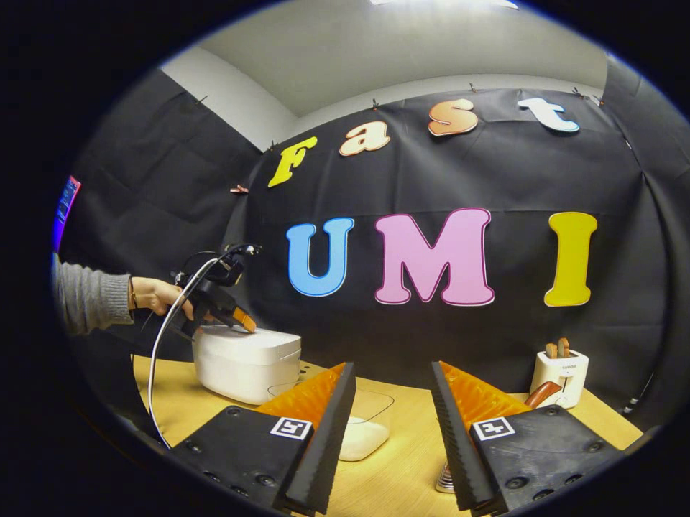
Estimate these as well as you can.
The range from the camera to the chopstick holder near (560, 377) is 26.0cm.
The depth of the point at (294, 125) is 203.4cm.
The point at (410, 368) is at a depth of 64.1cm.
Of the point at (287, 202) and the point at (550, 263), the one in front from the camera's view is the point at (550, 263).
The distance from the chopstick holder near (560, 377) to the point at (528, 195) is 55.3cm.
